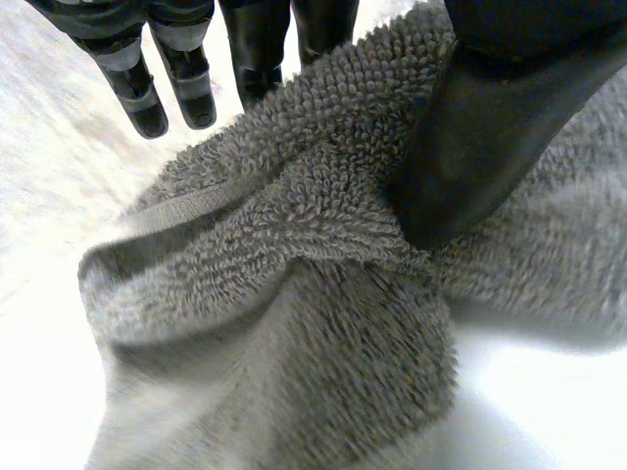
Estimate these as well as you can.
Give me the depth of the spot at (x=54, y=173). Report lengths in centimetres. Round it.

~46 cm.

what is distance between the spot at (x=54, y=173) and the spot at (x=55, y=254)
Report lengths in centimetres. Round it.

~10 cm.

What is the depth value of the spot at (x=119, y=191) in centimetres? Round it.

~51 cm.

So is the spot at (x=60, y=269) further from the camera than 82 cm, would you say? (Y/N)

N.

